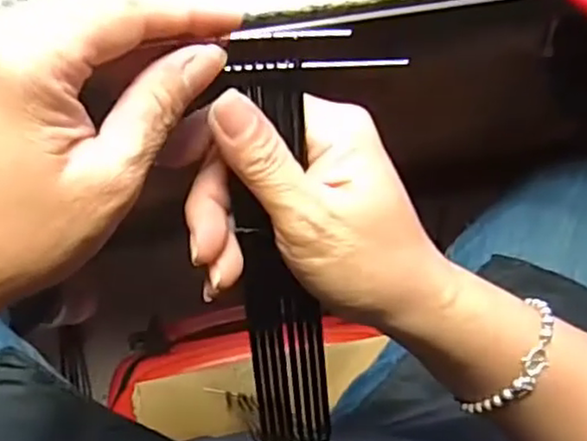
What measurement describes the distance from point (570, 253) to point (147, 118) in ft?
1.168

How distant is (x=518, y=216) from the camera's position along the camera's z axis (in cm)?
50.3

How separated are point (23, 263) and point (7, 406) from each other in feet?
0.916

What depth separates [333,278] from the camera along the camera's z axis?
24.4 cm

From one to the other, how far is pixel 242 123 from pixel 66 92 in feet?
0.208

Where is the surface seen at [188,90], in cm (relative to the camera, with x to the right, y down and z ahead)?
(-3.4, -4.2, 21.9)

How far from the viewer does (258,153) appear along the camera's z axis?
9.30 inches

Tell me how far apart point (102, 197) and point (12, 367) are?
0.315 meters

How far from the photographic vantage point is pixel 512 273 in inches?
18.79

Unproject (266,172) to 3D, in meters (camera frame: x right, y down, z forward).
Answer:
(-0.010, -0.017, 0.236)

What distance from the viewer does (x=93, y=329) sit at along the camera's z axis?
40.93 inches

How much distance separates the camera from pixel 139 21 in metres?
0.200

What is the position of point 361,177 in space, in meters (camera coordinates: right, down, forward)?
(0.025, -0.016, 0.246)

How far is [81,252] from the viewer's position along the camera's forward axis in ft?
0.675

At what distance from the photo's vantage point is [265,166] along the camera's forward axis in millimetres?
236

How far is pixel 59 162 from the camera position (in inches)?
7.52
